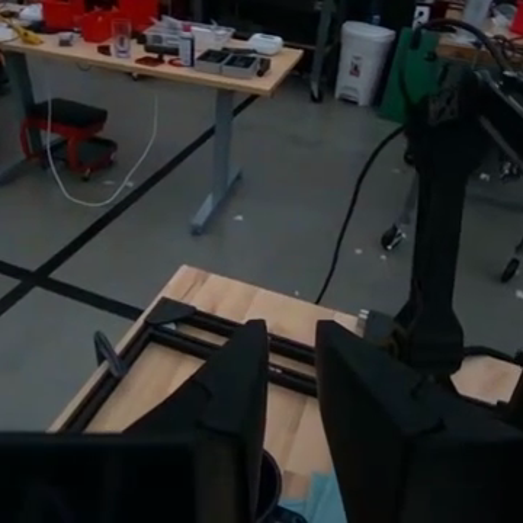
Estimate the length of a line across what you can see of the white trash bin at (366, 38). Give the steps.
Actual span ≈ 41.0 cm
Opposite edges: (341, 58), (382, 69)
Span in the image = √((382 - 341)² + (69 - 58)²) = 42 px
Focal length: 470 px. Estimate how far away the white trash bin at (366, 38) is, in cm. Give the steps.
Distance = focal length · actual span / span in the image = 470 · 41.0 / 42 = 458.8 cm
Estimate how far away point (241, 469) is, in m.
0.06
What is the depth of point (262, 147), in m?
3.60
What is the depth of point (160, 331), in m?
0.72
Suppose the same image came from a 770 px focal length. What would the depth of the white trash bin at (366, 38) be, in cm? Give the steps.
Distance = focal length · actual span / span in the image = 770 · 41.0 / 42 = 751.7 cm
